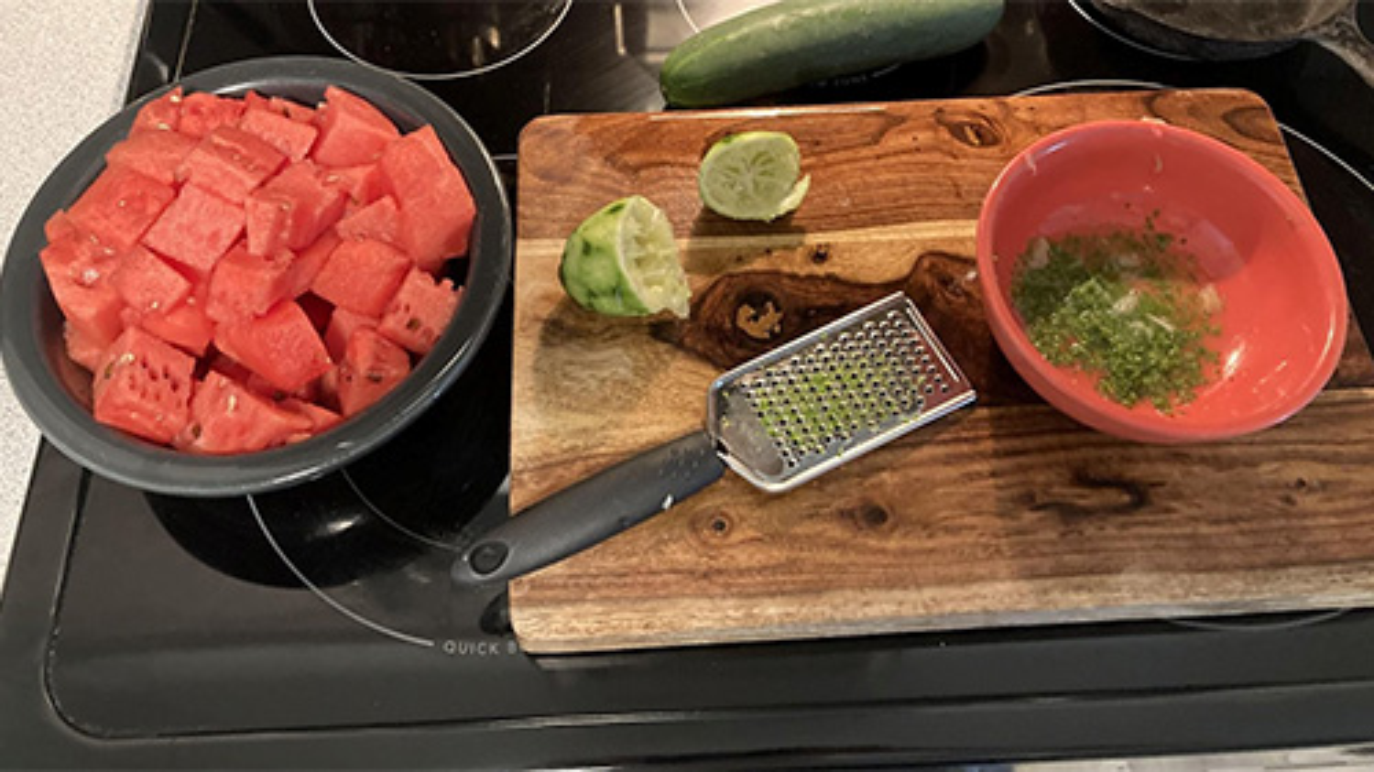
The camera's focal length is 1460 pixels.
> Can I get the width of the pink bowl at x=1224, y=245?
16.7 cm
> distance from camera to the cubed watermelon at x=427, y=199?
63.1 cm
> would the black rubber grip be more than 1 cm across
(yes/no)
yes
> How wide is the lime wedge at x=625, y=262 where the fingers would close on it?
5.0 cm
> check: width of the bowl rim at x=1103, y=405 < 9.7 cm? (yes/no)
no
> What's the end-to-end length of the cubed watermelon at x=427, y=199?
6.1 cm
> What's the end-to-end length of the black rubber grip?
11.4 cm
